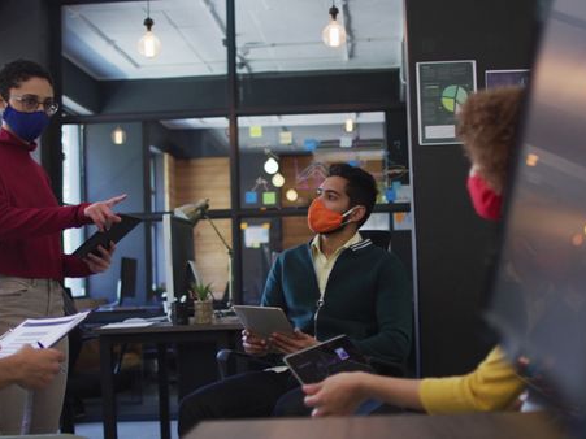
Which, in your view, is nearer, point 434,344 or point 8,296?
point 8,296

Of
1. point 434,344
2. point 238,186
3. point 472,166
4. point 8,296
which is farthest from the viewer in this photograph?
point 238,186

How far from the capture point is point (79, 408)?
14.5ft

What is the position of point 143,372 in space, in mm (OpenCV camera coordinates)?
(-1049, 1074, 5183)

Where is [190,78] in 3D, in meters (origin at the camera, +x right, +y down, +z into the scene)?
(-0.79, -1.09, 5.66)

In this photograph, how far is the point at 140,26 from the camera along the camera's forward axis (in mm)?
5460

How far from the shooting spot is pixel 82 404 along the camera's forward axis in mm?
4502

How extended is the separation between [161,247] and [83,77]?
1.57 metres

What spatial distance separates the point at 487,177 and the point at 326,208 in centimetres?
172

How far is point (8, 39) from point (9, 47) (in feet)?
0.17

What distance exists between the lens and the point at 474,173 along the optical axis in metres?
1.10

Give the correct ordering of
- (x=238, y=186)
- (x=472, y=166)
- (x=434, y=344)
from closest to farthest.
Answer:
(x=472, y=166)
(x=434, y=344)
(x=238, y=186)

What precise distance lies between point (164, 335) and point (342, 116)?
227 centimetres

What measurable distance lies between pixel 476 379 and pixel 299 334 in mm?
1330

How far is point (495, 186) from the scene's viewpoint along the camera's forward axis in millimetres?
1038

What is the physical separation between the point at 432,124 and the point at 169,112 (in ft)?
5.70

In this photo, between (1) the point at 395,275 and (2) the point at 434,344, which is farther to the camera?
(2) the point at 434,344

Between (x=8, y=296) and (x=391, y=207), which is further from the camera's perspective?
(x=391, y=207)

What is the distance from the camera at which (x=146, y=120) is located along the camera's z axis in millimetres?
4858

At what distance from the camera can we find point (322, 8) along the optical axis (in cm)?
516

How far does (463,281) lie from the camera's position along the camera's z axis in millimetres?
3959

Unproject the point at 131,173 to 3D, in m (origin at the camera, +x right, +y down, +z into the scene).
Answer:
(-1.22, -0.35, 5.60)

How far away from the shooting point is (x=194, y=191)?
17.7 ft
